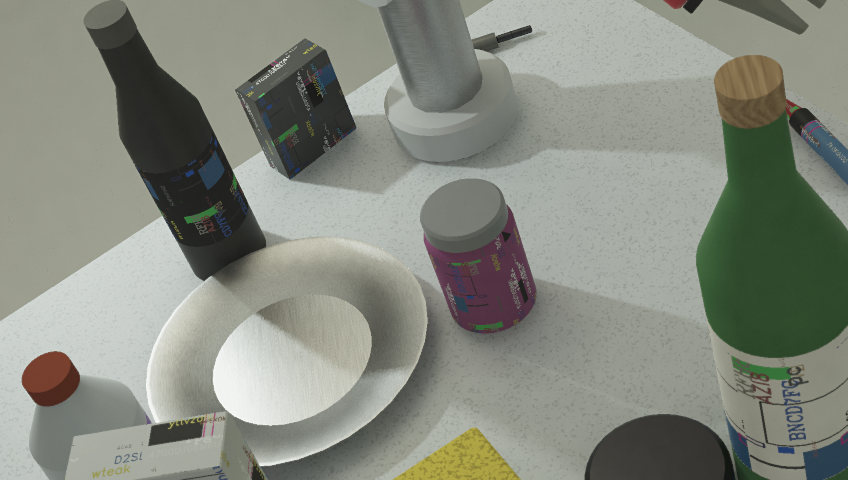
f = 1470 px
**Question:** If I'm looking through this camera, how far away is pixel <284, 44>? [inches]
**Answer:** Estimated at 97.5 in.

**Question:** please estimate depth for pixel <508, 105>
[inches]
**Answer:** 44.0 in from the camera.

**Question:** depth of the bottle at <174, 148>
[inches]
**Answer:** I'd say 39.5 in.

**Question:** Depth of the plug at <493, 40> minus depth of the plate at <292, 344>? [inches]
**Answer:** Around 6.6 in deeper.

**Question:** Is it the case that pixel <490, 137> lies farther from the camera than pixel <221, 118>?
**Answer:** No.

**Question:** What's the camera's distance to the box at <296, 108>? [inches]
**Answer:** It's roughly 44.5 in from the lens.

